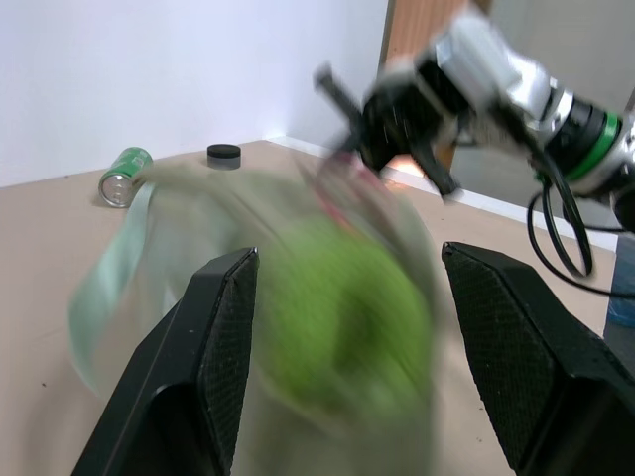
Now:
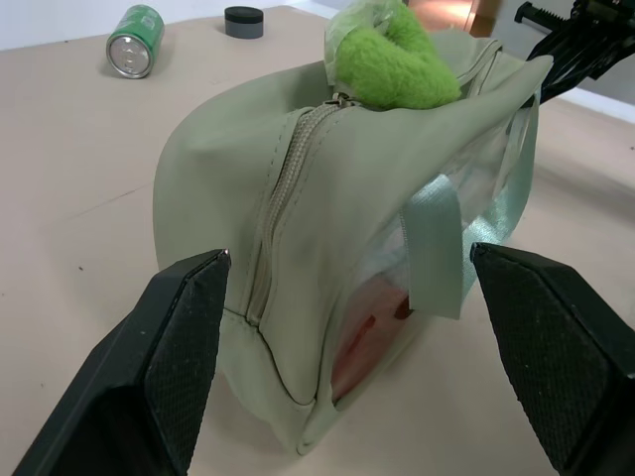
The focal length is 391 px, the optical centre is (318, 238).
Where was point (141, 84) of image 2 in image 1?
[125, 212]
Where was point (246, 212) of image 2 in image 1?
hidden
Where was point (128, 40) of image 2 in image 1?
[119, 177]
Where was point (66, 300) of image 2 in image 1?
[25, 419]
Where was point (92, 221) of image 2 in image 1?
[63, 340]
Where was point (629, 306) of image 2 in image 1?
hidden
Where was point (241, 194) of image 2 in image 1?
hidden
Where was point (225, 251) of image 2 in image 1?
on the gripper
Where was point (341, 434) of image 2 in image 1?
out of view
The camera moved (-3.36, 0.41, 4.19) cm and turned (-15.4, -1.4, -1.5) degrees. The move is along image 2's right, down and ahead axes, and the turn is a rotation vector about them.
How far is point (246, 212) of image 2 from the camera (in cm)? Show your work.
Match in image 1: hidden, so can't triangulate
Depth by eye ~ 12.7 cm
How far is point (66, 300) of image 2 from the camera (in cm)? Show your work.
Match in image 1: (25, 419)
Lens distortion: too large to triangulate
Depth by eye ~ 23.9 cm
